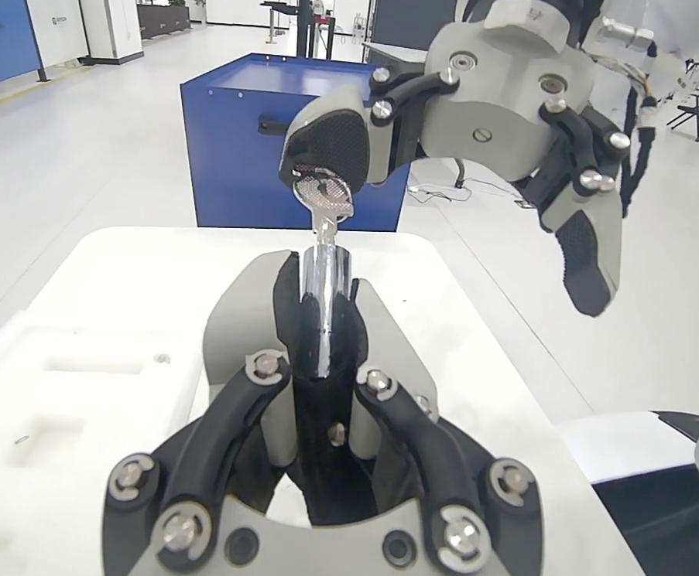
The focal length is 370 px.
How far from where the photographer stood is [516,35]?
0.518ft

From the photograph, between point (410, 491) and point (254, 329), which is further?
point (254, 329)

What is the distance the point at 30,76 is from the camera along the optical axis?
13.264 ft

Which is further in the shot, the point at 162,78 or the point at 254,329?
the point at 162,78

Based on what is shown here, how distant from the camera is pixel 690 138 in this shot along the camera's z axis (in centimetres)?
502.9

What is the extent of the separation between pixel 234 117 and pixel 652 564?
3.224 ft

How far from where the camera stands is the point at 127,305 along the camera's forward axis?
17.90 inches

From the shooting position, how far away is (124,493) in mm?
65

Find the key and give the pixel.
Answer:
(328, 198)

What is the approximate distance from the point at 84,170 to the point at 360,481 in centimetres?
280.3

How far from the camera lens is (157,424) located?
29.3cm

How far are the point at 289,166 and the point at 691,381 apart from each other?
72.69 inches

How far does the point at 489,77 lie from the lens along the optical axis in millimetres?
155

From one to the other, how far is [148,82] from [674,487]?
5.550m

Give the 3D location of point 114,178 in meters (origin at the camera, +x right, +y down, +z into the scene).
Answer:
(-1.434, -0.674, 2.142)

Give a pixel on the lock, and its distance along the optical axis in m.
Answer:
(326, 329), 0.111 m

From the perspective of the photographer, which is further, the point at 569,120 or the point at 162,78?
the point at 162,78

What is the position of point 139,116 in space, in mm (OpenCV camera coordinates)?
(-1886, -1552, 3158)

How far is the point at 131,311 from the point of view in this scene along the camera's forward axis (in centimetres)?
44.7
